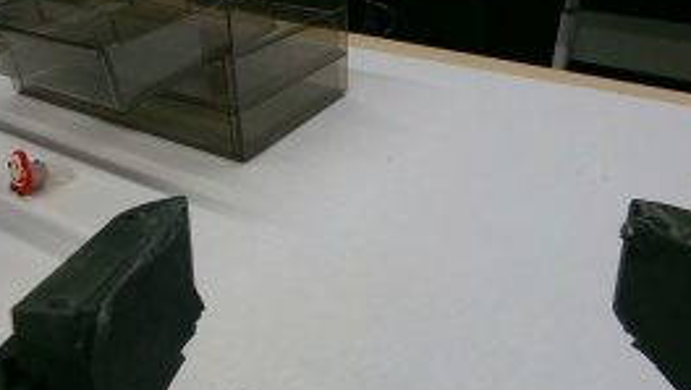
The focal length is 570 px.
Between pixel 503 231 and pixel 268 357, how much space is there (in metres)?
0.14

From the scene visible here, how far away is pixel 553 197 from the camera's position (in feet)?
1.06

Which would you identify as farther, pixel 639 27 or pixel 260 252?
pixel 639 27

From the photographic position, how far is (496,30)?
6.248 ft

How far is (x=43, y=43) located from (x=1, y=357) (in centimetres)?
25.1

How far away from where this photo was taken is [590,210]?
1.031 ft

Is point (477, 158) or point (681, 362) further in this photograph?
point (477, 158)

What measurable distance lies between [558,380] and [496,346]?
27 mm

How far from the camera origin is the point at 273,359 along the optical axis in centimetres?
22.6

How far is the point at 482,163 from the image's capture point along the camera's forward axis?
359 millimetres

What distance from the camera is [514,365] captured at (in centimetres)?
22.3

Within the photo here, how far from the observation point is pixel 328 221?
1.005 ft

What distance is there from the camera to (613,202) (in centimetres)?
32.1

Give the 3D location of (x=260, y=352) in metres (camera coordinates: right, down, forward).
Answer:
(-0.034, 0.063, 0.230)

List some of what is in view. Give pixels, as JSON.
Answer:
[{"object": "Santa ring", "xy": [24, 174]}, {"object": "open drawer box", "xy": [142, 24]}]

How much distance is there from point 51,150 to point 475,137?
283 mm

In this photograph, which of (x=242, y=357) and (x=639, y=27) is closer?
(x=242, y=357)

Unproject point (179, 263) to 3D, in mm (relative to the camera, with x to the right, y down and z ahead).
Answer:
(-25, 10, 87)
